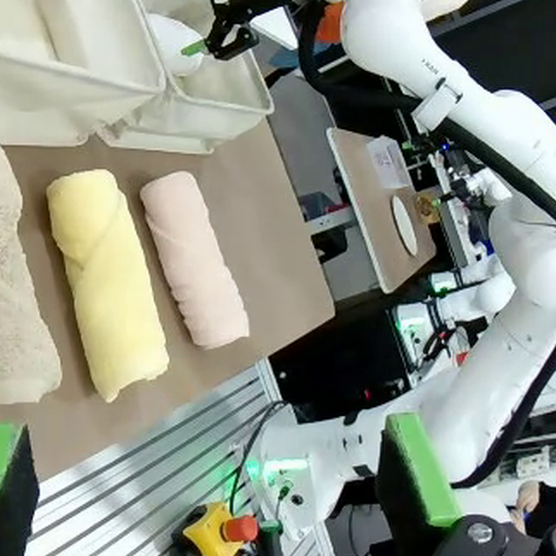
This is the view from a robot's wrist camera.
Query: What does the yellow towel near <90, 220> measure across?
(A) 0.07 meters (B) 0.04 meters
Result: (A)
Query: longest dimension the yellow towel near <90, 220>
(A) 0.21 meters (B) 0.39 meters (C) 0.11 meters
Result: (A)
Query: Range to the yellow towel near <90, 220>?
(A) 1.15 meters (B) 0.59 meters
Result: (B)
